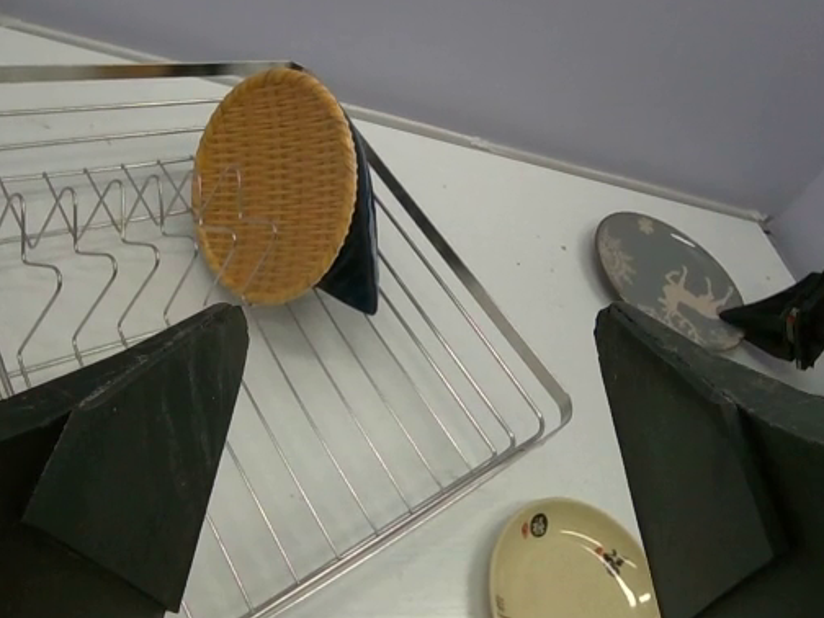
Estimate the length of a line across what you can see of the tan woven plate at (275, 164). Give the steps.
True size ≈ 17.3 cm
Opposite edges: (274, 69), (274, 303)
Size in the image = 303 - 69 = 234 px
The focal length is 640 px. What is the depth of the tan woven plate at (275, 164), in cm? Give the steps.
Distance = focal length × true size / size in the image = 640 × 17.3 / 234 = 47.3 cm
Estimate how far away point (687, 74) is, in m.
0.830
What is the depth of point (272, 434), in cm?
44.7
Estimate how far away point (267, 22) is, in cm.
70.1
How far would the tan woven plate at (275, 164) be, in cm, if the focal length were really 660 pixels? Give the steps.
Distance = focal length × true size / size in the image = 660 × 17.3 / 234 = 48.8 cm
